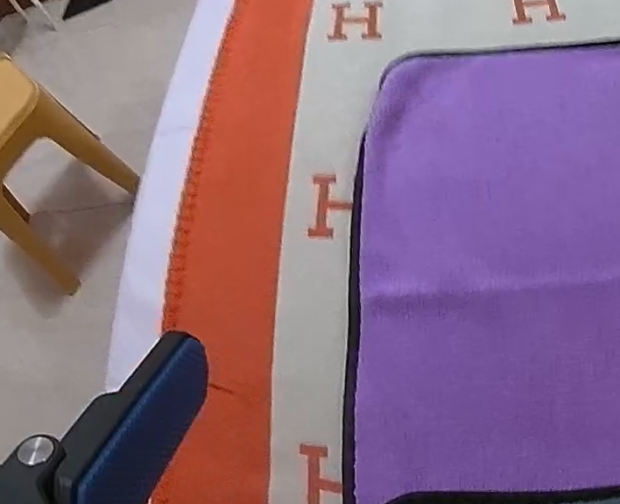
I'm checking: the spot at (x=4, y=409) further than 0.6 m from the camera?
yes
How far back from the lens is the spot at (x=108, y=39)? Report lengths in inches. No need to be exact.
69 in
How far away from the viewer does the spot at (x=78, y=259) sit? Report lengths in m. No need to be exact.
1.38 m
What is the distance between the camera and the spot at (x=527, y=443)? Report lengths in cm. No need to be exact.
26 cm
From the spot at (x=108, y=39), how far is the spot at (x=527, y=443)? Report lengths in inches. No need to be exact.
76 in
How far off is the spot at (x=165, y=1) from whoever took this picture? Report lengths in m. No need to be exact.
1.76 m
